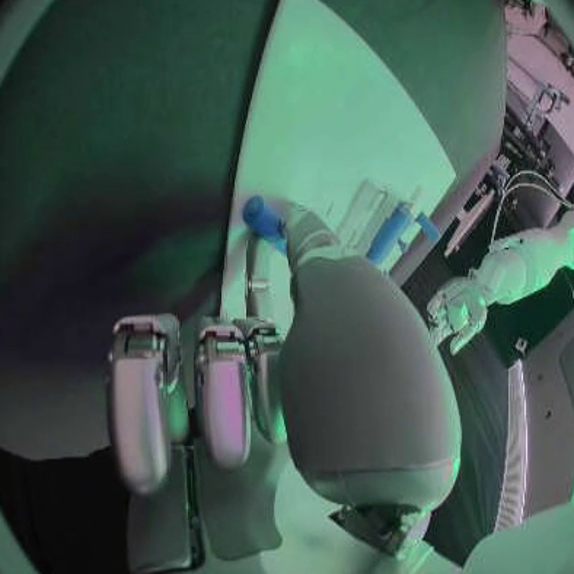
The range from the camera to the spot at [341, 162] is 0.122 m.
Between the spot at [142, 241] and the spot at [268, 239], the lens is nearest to the spot at [142, 241].
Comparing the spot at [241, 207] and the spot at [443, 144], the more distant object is the spot at [443, 144].
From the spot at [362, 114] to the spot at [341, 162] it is 0.030 m.
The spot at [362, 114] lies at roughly 0.102 m from the camera.
